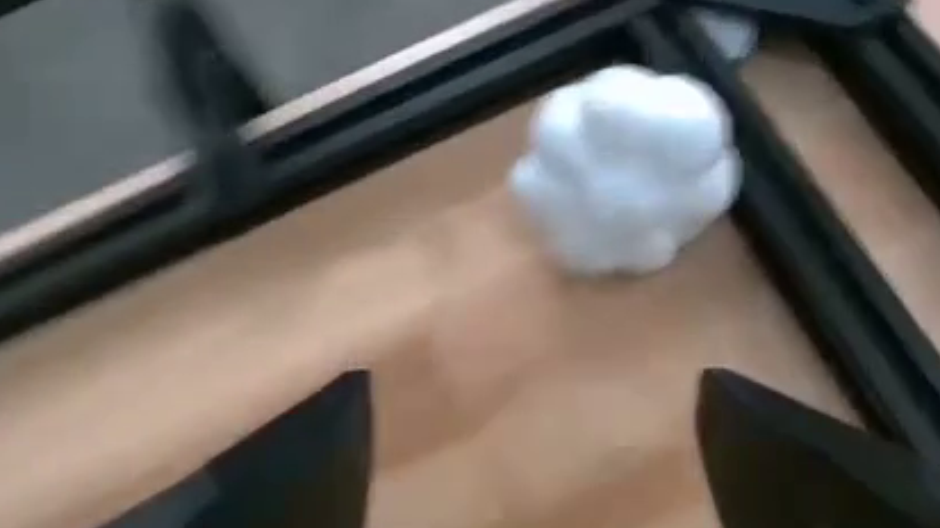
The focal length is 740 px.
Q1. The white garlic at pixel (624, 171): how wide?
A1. 5.9 cm

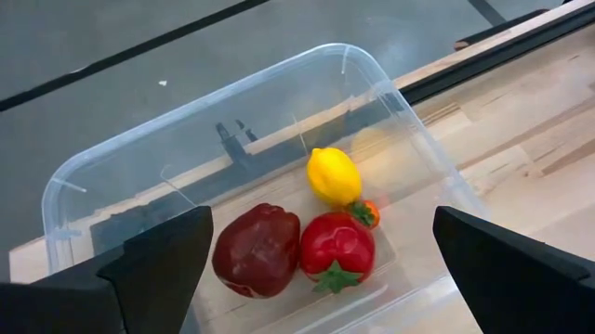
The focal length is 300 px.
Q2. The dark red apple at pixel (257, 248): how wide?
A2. 7.5 cm

